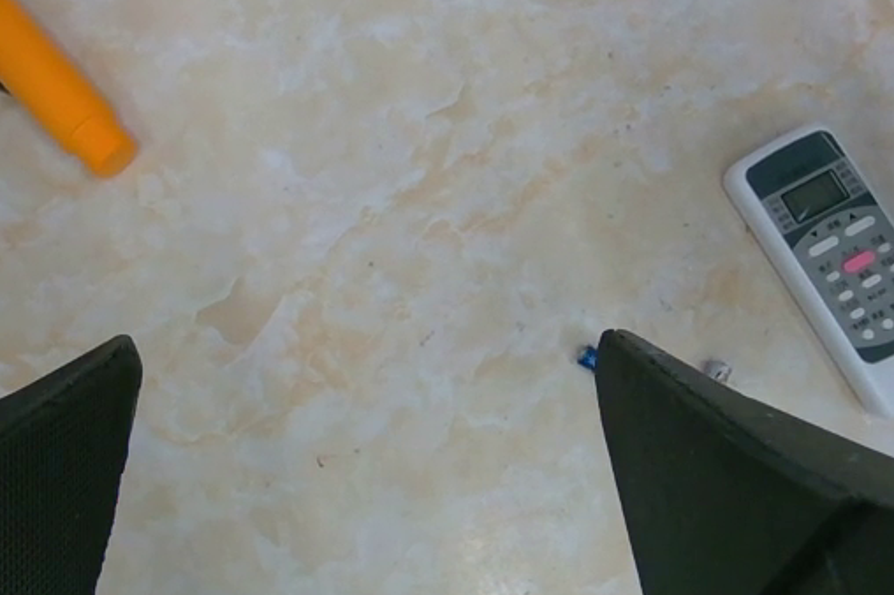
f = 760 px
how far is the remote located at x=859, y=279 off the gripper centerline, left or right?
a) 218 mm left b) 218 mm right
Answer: b)
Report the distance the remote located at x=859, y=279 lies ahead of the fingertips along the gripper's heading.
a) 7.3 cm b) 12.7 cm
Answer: b)
